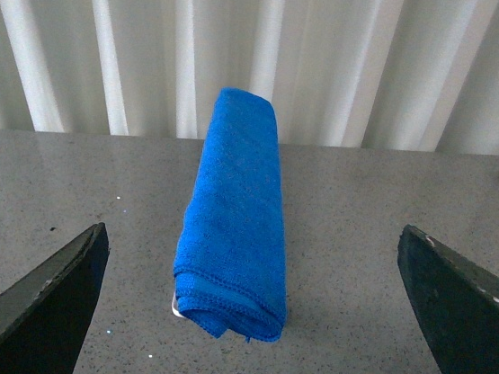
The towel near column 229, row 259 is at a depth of 30.4cm.
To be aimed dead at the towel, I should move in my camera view down.
